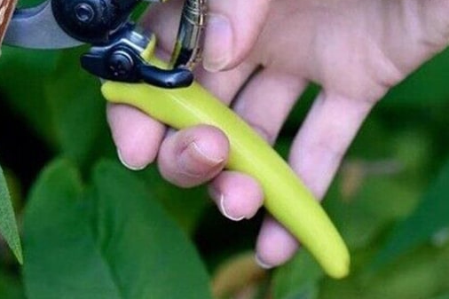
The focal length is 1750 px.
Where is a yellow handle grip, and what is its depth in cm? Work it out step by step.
Position in the image: (245, 161)
Endpoints: (106, 82), (348, 252)
Span in the image = sqrt((348 - 106)^2 + (252 - 82)^2) = 296 px
True span: about 11.3 cm
Distance from the camera = focal length * true span / span in the image = 1750 * 11.3 / 296 = 66.8 cm
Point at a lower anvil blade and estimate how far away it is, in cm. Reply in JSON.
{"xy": [19, 26], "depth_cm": 64.6}
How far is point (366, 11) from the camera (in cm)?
72.6
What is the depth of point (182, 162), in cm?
65.9
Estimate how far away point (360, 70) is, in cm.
72.9
